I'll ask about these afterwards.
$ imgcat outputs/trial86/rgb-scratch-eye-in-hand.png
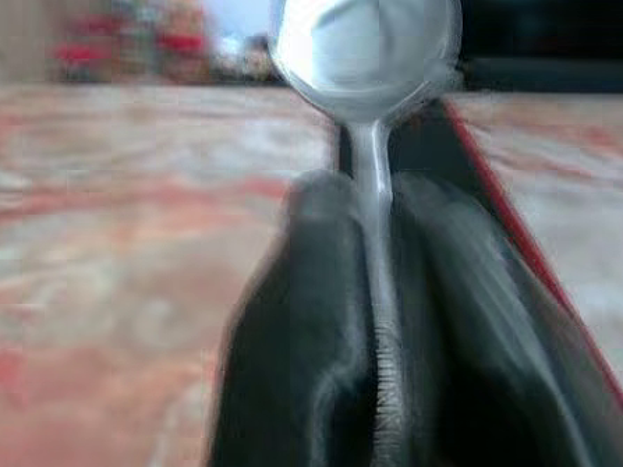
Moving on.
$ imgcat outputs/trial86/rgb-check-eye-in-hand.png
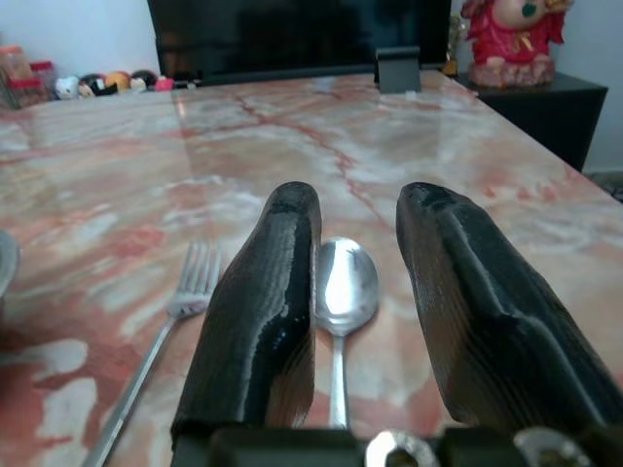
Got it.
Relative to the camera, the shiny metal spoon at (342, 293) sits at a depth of 0.181 m.
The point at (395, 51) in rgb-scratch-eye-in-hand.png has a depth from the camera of 0.121 m.
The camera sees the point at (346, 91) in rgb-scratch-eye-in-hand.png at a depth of 0.122 m.
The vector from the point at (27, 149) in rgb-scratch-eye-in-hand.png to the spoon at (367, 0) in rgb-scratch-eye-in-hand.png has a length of 0.507 m.
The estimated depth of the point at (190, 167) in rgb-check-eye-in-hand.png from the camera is 0.401 m.
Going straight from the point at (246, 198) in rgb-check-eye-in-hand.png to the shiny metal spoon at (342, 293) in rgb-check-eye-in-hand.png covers 0.167 m.
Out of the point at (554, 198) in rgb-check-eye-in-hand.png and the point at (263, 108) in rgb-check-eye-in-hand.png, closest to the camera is the point at (554, 198) in rgb-check-eye-in-hand.png.
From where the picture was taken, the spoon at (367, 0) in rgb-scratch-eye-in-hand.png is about 0.123 m away.
